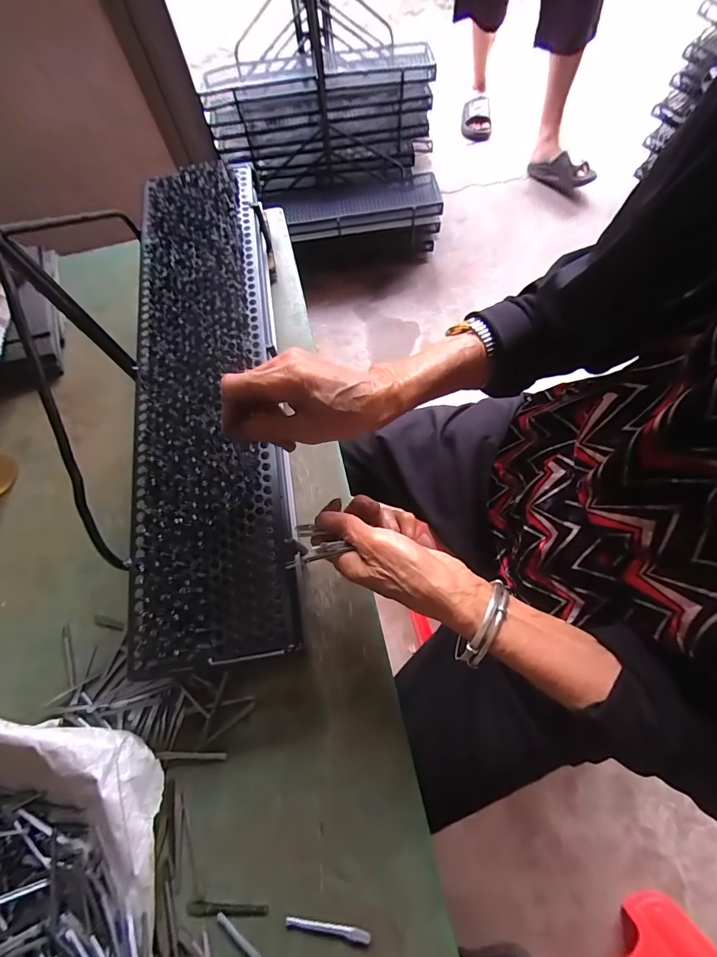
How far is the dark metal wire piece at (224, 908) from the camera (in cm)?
33.1
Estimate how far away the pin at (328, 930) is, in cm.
32.3
